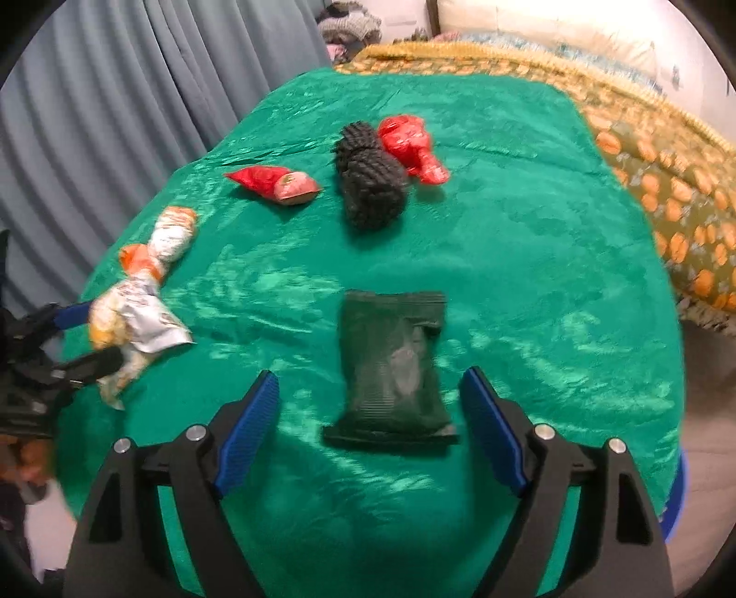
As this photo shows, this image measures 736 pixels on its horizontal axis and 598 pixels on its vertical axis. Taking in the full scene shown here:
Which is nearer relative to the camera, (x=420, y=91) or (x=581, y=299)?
(x=581, y=299)

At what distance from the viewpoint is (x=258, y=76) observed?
1.111 metres

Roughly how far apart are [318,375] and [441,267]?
0.089 m

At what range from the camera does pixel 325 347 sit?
138 millimetres

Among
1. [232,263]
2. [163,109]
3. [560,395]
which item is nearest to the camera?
[560,395]

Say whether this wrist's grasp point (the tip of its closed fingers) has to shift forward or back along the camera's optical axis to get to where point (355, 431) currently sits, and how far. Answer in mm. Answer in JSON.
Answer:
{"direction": "back", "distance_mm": 27}

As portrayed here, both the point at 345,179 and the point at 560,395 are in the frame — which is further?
the point at 345,179

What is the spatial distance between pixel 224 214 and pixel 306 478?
25.2 centimetres

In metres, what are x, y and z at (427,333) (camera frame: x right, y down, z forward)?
(0.027, 0.013, 0.126)

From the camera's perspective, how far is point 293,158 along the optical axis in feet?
0.958

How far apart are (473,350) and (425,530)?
0.267ft

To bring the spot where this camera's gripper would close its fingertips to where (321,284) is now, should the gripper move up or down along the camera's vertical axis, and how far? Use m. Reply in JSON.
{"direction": "up", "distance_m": 0.048}

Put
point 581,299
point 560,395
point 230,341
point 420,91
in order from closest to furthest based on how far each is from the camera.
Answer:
point 560,395
point 581,299
point 230,341
point 420,91

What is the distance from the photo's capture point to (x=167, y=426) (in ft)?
0.407

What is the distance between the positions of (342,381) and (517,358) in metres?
0.081

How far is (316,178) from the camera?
9.76 inches

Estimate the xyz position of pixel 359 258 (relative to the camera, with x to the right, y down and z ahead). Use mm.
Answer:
(-5, -28, 173)

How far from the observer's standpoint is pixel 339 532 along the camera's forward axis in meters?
0.085

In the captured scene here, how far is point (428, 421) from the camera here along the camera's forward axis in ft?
0.318

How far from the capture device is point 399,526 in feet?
0.275

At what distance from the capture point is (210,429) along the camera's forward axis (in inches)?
2.81

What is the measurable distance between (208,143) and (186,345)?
141.1 cm

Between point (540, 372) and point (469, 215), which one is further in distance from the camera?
point (469, 215)

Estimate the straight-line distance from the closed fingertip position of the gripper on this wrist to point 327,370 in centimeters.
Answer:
2.1

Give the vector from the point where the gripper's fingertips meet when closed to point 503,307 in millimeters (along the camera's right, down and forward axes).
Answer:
(68, -35, 3)

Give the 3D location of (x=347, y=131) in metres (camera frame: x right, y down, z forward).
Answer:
(-0.016, -0.143, 0.203)

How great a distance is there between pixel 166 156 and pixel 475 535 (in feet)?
4.861
